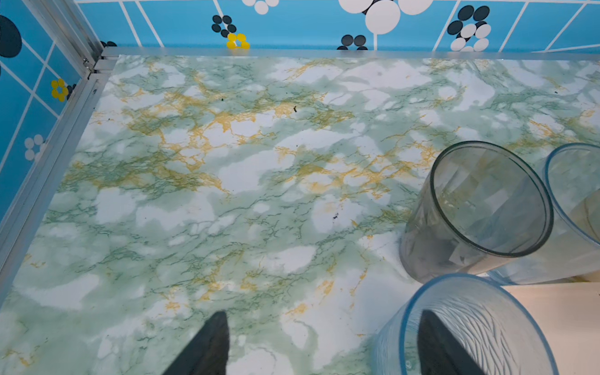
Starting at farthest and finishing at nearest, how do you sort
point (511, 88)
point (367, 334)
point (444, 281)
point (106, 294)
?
1. point (511, 88)
2. point (106, 294)
3. point (367, 334)
4. point (444, 281)

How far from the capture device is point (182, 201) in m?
0.36

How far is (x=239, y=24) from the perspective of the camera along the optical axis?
47.0 centimetres

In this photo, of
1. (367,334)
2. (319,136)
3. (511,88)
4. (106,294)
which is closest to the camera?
(367,334)

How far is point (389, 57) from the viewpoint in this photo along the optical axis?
0.47m

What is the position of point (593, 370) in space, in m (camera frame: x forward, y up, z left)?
(0.275, -0.155, -0.266)

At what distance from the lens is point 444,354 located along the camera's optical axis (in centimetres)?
7.8

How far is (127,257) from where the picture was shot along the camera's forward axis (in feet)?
1.11

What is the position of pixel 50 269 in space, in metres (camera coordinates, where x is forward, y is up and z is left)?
(0.336, -0.074, 0.248)

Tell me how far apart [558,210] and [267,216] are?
10.33 inches

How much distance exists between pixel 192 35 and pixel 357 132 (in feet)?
1.03

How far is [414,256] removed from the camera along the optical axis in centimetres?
27.5

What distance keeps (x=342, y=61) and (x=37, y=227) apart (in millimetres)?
427

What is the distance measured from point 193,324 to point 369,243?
0.618ft

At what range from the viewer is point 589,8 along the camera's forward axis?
0.43 m

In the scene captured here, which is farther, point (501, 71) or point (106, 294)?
point (501, 71)

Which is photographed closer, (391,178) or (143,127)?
(391,178)

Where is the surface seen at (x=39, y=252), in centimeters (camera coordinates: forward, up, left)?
(34.4, -5.9, 26.7)

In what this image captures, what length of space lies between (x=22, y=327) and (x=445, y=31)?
632 mm

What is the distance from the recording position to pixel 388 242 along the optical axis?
33.6 centimetres

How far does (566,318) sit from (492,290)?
0.639 feet

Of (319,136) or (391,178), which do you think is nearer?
(391,178)

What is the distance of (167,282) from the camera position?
32.6 cm
